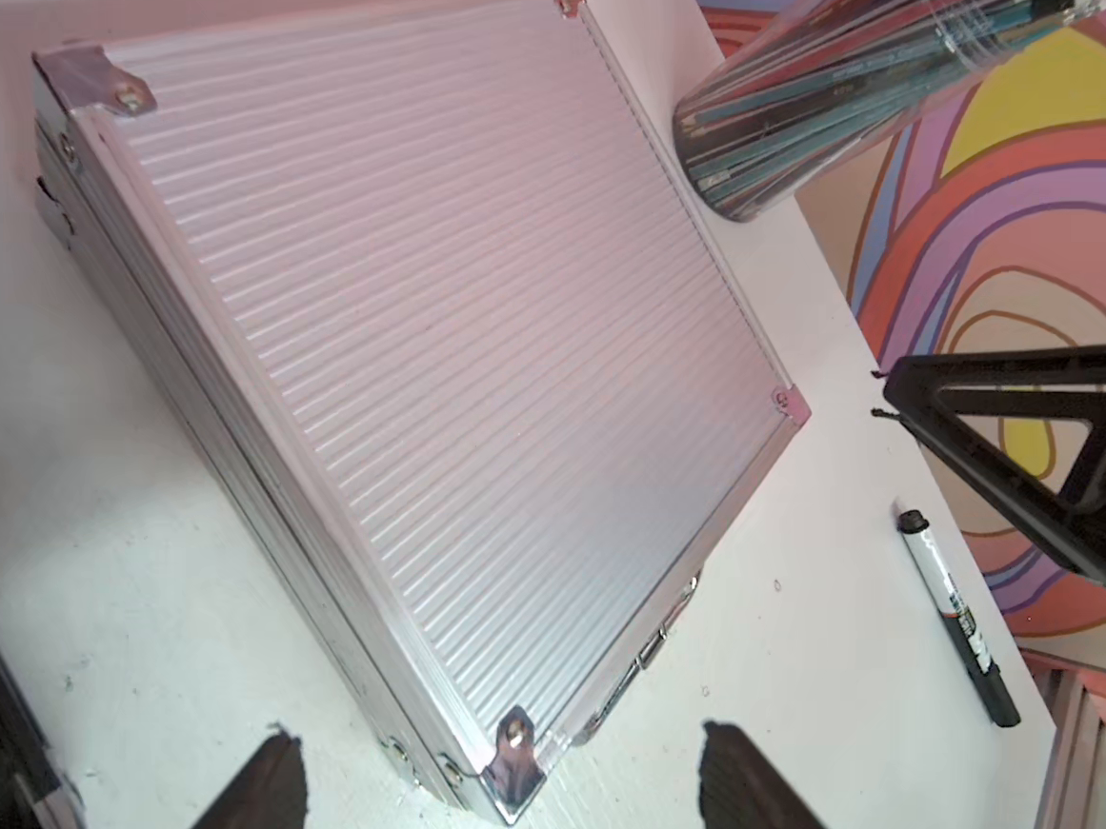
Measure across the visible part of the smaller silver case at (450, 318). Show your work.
True span ≈ 20.6 cm
Edge pixels: (260, 23), (659, 644)
Span in pixels = sqrt((659 - 260)^2 + (644 - 23)^2) = 738 px
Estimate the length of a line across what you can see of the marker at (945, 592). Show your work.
True span ≈ 14.6 cm
Edge pixels: (906, 511), (1010, 726)
Span in pixels = sqrt((1010 - 906)^2 + (726 - 511)^2) = 239 px
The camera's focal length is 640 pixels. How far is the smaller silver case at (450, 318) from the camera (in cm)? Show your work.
Distance from the camera = focal length * true span / span in pixels = 640 * 20.6 / 738 = 17.9 cm
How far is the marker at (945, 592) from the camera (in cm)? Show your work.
Distance from the camera = focal length * true span / span in pixels = 640 * 14.6 / 239 = 39.1 cm
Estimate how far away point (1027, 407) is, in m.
0.21
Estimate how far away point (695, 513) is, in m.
0.22
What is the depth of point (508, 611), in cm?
17.6
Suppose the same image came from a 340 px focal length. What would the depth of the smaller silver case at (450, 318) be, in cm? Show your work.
Distance from the camera = focal length * true span / span in pixels = 340 * 20.6 / 738 = 9.5 cm
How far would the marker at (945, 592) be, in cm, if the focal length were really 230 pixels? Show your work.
Distance from the camera = focal length * true span / span in pixels = 230 * 14.6 / 239 = 14.1 cm
